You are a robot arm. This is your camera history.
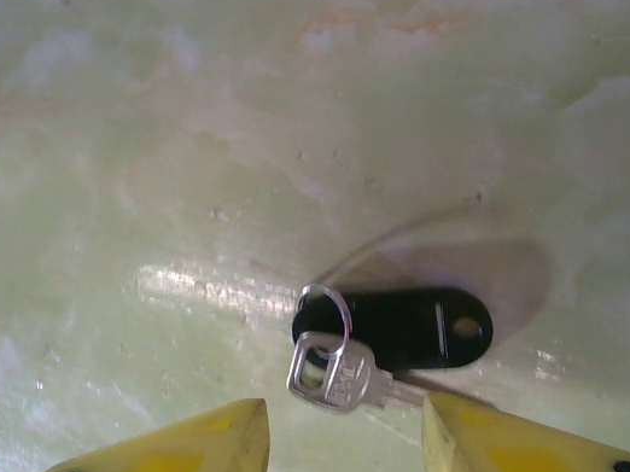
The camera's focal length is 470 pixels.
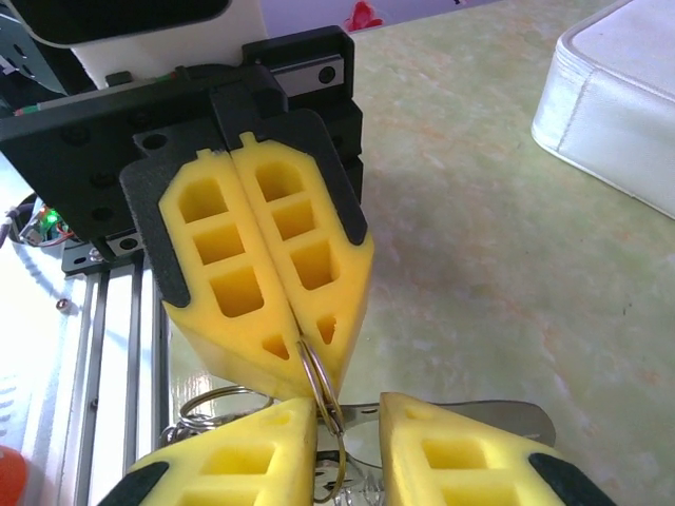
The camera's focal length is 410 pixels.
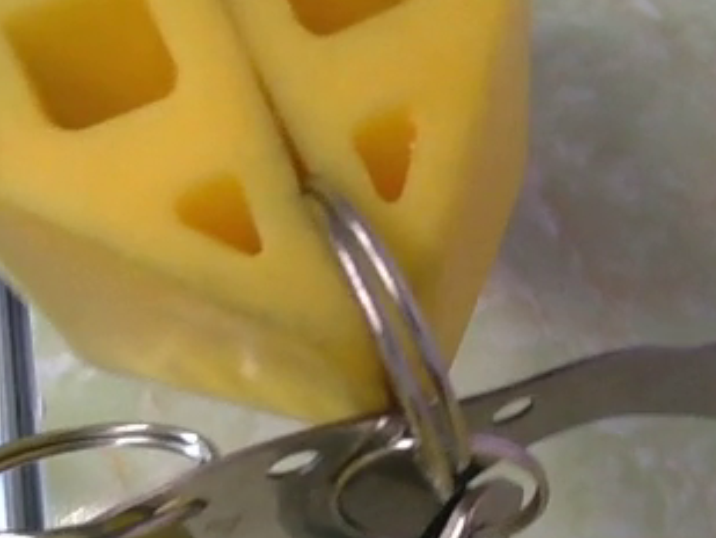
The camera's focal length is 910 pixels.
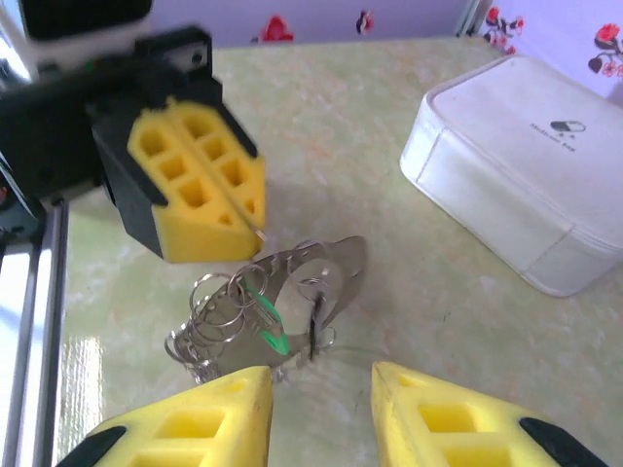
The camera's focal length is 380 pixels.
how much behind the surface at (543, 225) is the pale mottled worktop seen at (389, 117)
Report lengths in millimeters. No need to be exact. About 188 millimeters
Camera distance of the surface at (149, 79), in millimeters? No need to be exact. About 147 millimeters
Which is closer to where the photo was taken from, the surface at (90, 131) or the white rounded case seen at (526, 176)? The surface at (90, 131)
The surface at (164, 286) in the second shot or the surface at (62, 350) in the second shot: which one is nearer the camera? The surface at (164, 286) in the second shot
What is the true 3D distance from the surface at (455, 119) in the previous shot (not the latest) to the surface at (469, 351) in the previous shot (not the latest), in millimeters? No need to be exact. About 244 millimeters
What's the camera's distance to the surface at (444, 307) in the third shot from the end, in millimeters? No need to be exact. About 313 millimeters
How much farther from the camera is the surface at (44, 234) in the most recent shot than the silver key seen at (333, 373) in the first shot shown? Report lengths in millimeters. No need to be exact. 244 millimeters
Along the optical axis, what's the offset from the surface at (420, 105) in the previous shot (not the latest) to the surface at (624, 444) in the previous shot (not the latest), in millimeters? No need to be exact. About 212 millimeters
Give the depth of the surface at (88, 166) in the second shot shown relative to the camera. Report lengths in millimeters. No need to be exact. About 112 millimeters
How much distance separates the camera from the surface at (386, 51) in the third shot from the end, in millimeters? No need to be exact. About 551 millimeters
